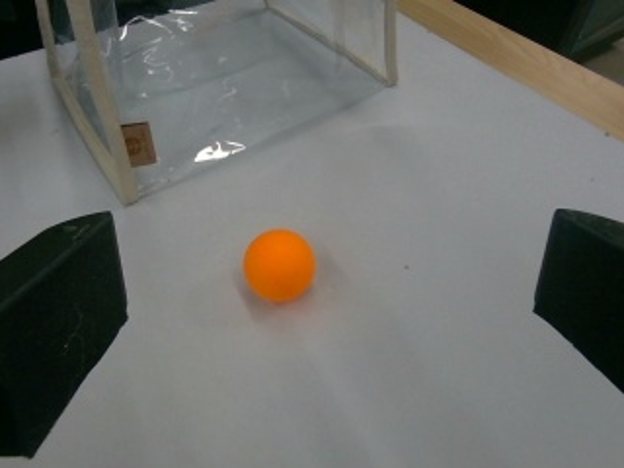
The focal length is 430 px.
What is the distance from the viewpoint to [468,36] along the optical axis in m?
0.46

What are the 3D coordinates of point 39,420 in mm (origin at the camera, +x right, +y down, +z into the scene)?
(-40, 27, 60)

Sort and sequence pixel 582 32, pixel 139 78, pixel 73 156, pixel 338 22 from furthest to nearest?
1. pixel 582 32
2. pixel 338 22
3. pixel 139 78
4. pixel 73 156

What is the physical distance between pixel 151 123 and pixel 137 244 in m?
0.13

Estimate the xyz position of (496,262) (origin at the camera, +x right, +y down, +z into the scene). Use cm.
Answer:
(11.1, 1.7, 25.8)

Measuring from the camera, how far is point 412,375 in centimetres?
21.8

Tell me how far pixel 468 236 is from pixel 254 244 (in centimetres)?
13.6

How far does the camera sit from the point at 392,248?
0.27 m

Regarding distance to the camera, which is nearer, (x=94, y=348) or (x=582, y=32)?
(x=94, y=348)

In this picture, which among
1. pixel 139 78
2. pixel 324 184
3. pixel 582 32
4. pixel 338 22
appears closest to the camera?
pixel 324 184

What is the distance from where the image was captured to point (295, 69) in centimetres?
39.9

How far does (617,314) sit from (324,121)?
0.30m

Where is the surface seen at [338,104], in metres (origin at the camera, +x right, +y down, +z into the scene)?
(0.022, -0.110, 0.361)

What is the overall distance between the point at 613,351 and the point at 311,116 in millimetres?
308

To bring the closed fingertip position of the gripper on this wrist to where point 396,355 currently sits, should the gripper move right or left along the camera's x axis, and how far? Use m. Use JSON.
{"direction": "right", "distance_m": 0.039}

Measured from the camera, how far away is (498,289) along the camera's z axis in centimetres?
24.7

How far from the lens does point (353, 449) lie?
0.645 feet

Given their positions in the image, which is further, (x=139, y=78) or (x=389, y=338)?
(x=139, y=78)

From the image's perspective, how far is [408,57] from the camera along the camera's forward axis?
405 mm

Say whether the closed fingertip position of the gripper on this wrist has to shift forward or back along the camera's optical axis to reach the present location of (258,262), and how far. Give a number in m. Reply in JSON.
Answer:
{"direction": "forward", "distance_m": 0.113}

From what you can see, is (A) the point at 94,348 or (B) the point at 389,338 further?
(B) the point at 389,338

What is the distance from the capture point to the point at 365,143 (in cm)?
32.9

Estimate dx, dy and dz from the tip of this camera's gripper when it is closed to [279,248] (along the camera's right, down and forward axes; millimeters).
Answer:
(-23, 1, 110)

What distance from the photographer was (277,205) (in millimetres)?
292

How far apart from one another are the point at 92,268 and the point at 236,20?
464 millimetres

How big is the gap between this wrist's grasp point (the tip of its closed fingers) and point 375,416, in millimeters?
126

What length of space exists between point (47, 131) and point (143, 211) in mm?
143
